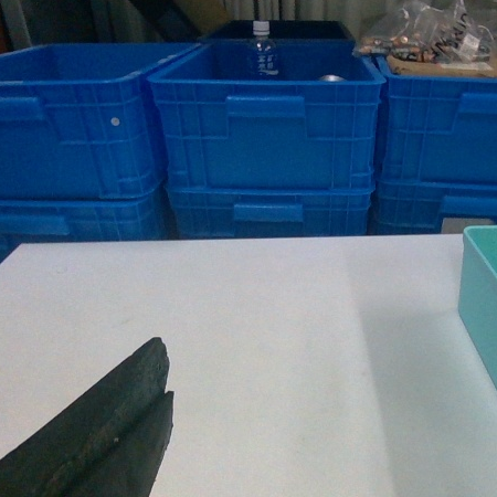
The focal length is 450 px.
Is the blue box @ (493, 299) at a distance of less than 160 millimeters from the tips of the gripper fingers?
[a] No
[b] Yes
a
